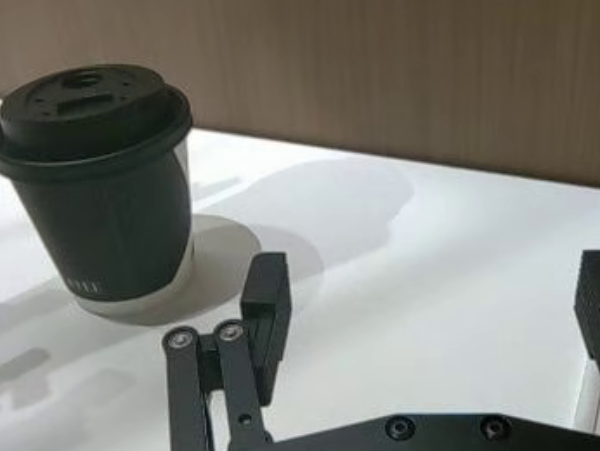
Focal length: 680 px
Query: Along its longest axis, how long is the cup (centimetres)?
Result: 11.8 cm
